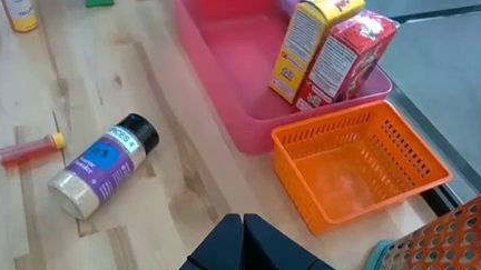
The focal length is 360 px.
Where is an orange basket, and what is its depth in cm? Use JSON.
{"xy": [356, 162], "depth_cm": 42.2}
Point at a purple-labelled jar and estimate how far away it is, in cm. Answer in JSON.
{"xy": [85, 185], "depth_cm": 31.8}
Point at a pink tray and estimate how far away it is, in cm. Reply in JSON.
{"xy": [231, 19], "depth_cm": 54.4}
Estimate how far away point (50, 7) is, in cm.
52.7
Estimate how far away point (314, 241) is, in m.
0.360
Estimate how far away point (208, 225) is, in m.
0.358
